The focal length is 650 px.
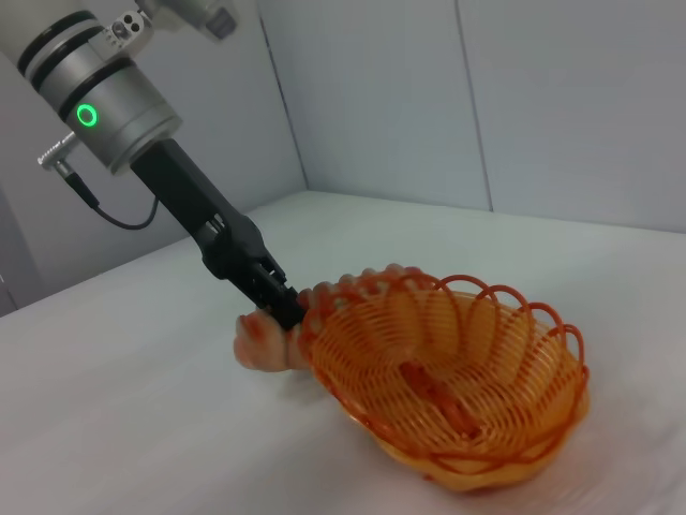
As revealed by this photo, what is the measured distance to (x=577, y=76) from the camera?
1.806 feet

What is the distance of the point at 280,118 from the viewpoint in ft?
3.31

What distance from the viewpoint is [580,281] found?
1.639 ft

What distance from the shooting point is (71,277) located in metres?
0.90

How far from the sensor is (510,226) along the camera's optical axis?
0.65 m

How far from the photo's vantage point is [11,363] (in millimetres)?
659

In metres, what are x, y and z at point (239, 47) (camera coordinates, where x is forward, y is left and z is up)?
(0.953, 0.161, 0.308)

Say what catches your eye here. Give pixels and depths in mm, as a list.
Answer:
- empty basket [461, 376]: 387 mm
- bread [259, 346]: 435 mm

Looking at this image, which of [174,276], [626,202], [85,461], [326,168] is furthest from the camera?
[326,168]

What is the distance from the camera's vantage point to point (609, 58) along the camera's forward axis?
519mm

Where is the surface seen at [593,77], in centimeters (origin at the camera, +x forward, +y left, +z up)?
(53.8, -20.0, 14.9)

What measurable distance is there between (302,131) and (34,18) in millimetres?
636

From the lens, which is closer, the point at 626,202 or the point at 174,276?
the point at 626,202

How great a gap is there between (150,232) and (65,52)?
1.961 ft

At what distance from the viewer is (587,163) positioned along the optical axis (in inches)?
22.72

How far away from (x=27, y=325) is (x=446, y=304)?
1.845ft

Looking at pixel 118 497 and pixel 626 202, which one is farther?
pixel 626 202

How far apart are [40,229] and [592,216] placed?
0.69m
